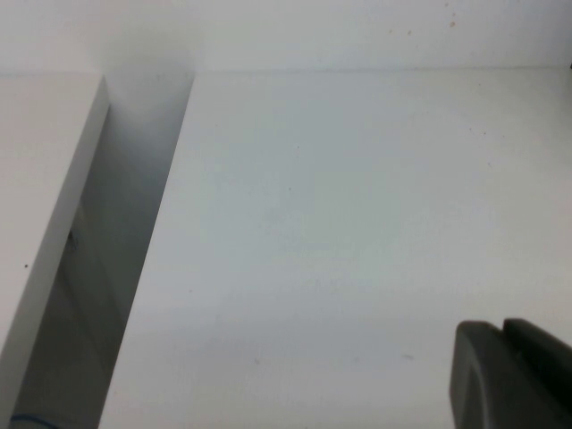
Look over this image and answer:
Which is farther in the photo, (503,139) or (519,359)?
(503,139)

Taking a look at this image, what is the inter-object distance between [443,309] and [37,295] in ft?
0.84

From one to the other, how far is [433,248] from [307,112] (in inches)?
7.93

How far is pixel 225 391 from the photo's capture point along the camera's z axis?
0.900ft

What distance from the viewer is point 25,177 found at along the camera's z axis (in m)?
0.43

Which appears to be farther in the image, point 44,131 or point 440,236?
point 44,131

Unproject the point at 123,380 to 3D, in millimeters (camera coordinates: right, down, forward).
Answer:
(-82, 82, 280)

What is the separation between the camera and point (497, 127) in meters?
0.47

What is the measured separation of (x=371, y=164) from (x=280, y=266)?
0.14 metres

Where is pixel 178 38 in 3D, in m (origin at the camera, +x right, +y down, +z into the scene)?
(-0.105, -0.184, 0.546)

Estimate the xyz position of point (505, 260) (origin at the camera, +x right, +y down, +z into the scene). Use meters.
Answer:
(0.141, 0.024, 0.345)

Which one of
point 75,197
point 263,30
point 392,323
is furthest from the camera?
point 263,30

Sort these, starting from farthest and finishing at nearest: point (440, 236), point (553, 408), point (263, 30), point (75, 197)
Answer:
point (263, 30) → point (75, 197) → point (440, 236) → point (553, 408)

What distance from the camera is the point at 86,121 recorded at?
19.56 inches

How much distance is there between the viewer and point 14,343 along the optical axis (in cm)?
32.1

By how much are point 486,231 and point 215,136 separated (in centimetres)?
23.4

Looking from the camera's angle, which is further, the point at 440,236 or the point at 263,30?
the point at 263,30

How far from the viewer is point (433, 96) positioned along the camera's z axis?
517 mm

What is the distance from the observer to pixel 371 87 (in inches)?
21.06

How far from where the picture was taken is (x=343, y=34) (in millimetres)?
547

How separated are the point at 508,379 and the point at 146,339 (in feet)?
0.81

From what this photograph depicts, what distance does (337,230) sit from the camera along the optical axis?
37.0cm

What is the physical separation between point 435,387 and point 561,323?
0.09 meters
